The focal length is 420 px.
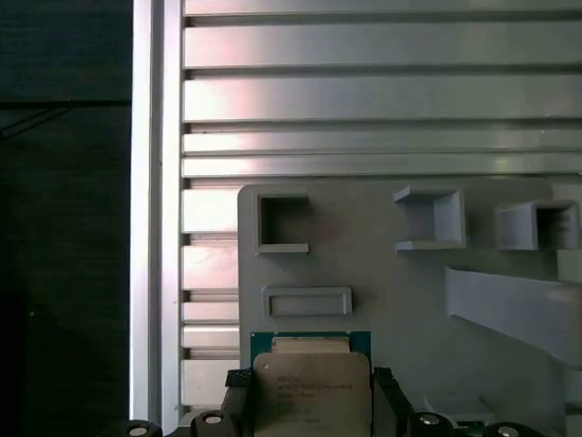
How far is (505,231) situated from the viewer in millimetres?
276

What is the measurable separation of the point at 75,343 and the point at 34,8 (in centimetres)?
96.1

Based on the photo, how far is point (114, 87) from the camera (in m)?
1.170

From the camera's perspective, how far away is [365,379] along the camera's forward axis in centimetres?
15.2

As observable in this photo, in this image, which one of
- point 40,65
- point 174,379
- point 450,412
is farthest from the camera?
point 40,65

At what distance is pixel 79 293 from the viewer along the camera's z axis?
1120 millimetres

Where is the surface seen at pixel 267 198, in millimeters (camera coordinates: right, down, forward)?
(-14, -12, 262)

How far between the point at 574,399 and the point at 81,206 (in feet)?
3.815

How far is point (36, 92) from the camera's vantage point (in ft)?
3.858

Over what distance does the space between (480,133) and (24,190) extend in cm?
121.9

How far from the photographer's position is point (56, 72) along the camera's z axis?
117.9 centimetres

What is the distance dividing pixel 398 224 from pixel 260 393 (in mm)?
171

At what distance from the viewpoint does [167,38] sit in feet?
1.001

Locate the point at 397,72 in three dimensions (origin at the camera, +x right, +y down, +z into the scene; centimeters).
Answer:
(7.7, -10.5, 30.3)

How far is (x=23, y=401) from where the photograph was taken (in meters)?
1.097

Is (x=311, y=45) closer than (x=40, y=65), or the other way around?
(x=311, y=45)

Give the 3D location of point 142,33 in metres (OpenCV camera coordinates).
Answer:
(-0.109, -0.136, 0.305)

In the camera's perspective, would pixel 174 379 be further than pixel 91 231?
No

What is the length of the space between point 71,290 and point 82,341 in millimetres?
140

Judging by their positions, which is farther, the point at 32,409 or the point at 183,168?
the point at 32,409

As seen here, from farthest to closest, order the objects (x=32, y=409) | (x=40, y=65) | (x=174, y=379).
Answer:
(x=40, y=65) > (x=32, y=409) > (x=174, y=379)

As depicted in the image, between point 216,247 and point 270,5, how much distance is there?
0.181 m

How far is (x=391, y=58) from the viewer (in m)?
0.302
